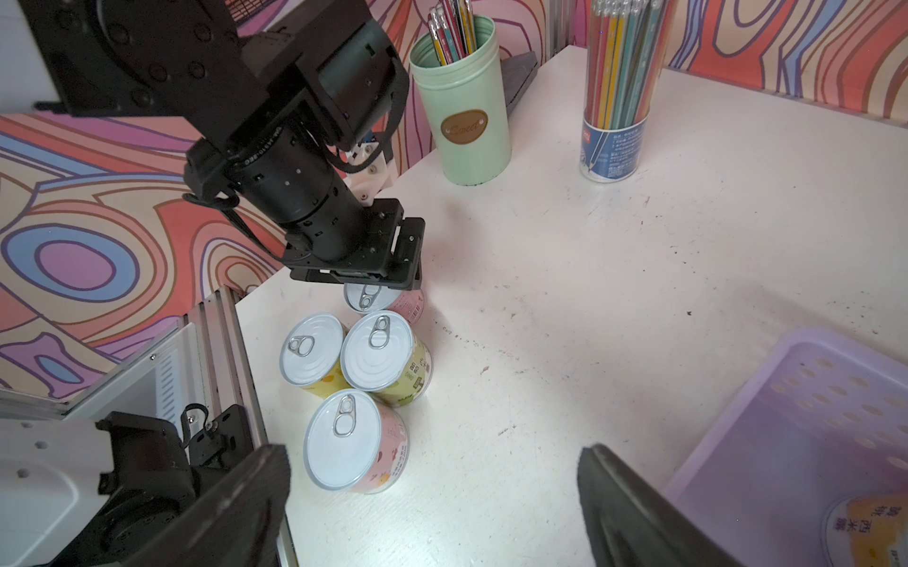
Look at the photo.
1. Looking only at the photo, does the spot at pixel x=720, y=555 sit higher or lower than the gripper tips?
lower
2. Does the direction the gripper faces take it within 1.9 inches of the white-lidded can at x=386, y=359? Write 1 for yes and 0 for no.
0
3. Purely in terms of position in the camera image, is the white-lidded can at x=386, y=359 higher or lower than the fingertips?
higher
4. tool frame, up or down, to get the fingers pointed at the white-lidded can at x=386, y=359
down
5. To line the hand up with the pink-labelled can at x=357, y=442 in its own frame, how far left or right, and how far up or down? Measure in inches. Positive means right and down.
-2.7, 5.5
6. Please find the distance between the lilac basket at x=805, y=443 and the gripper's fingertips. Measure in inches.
11.8
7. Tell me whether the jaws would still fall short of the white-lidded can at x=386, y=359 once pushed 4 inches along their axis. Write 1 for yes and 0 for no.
1
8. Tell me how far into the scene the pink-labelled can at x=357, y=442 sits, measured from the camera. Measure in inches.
10.4
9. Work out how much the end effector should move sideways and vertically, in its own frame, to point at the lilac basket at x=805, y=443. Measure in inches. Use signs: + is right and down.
10.4, 4.4
